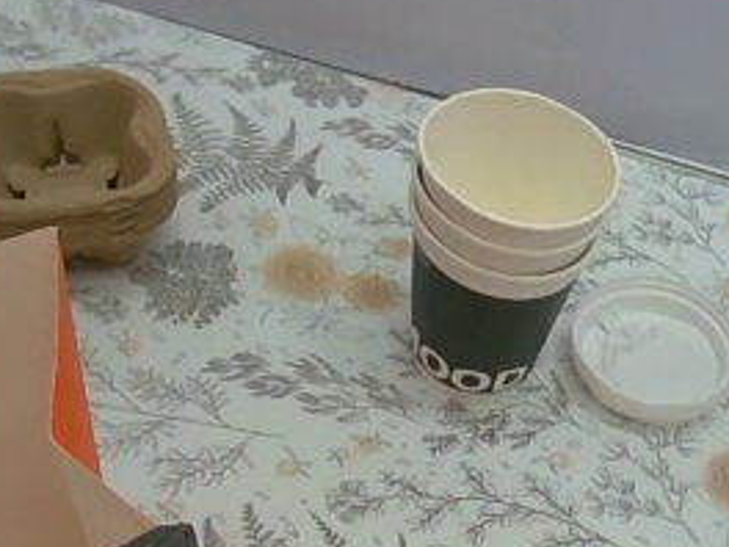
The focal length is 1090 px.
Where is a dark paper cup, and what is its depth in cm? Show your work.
Location: (481, 324)
Edge pixels: (412, 302), (550, 327)
Span in pixels = √((550 − 412)² + (327 − 302)²) = 140 px
Real span ≈ 6.7 cm
Depth = focal length × real span / span in pixels = 1090 × 6.7 / 140 = 52.2 cm
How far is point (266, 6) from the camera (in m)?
0.72
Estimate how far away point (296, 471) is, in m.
0.52
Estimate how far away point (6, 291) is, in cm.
23.2
